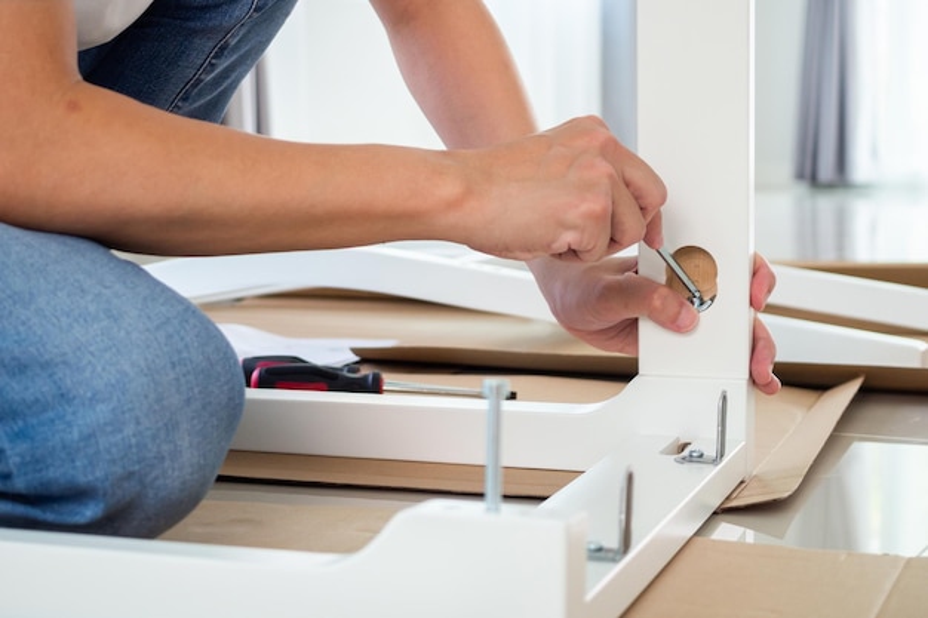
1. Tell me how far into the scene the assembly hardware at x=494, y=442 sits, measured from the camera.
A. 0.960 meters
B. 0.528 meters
A
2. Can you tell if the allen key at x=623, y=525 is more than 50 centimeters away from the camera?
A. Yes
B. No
A
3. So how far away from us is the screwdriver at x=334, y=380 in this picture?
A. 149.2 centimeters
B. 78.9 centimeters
A
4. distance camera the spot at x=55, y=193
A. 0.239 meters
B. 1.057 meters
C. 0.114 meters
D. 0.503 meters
B
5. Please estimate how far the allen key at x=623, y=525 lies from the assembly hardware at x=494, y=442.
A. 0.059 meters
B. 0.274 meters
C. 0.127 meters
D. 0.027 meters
C
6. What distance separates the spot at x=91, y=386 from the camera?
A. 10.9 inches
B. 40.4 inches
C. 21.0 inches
B
